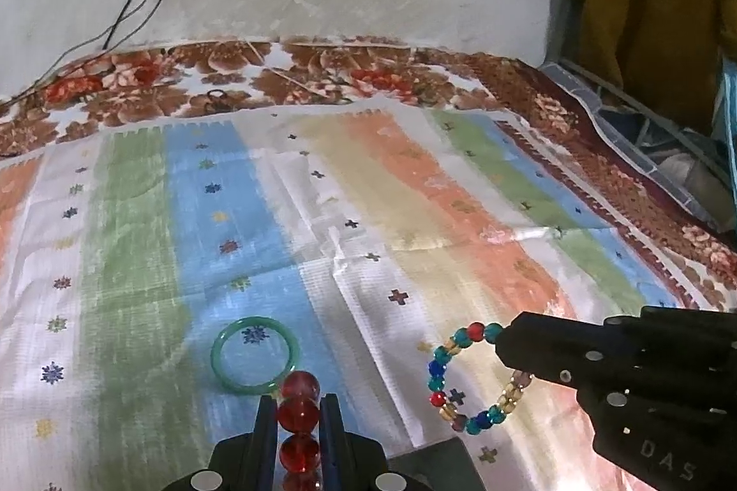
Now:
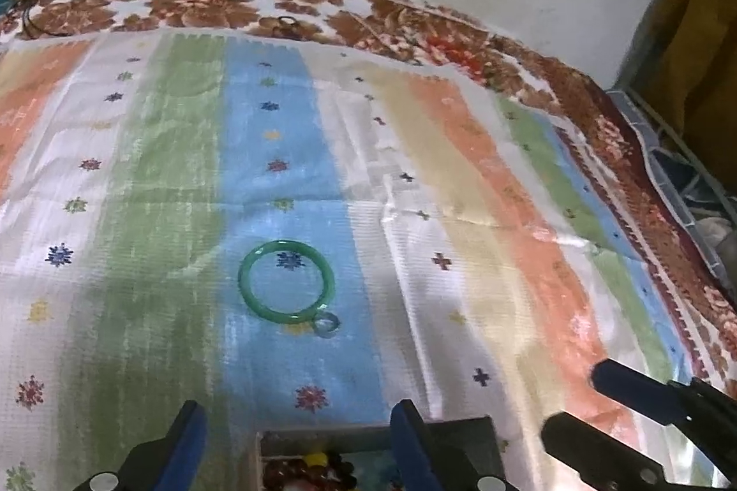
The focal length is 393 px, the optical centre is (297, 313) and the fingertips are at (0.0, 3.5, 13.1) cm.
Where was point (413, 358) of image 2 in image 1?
[386, 398]
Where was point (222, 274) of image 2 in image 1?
[196, 363]
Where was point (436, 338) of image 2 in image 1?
[405, 373]
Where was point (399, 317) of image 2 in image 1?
[366, 362]
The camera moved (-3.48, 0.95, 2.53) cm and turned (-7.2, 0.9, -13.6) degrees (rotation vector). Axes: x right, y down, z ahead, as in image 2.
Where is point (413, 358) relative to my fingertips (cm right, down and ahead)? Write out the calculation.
In image 1: (386, 398)
Lens distortion: small
Without the rotation = (386, 398) rotated by (7.2, -0.9, 13.6) degrees = (362, 365)
Shift in x = 362 − 413 = -51 px
Pixels from centre = 362 − 297 = 65 px
Depth = (focal length × move right − pixels from centre × move ahead) / shift = (393 × (-3.48) − 65 × 2.53) / (-51) = (-1367.64 − 164.45) / (-51) = -1532.09 / (-51) = 30.0 cm
Right of the camera ≈ 9.2 cm
Down from the camera ≈ 3.6 cm
From the fingertips = (right, down, depth) − fingertips = (9.2, 3.6, 30.0) − (0.0, 3.5, 13.1) = (9.2, 0.1, 16.9) cm
Is that point where the fingertips would close? no
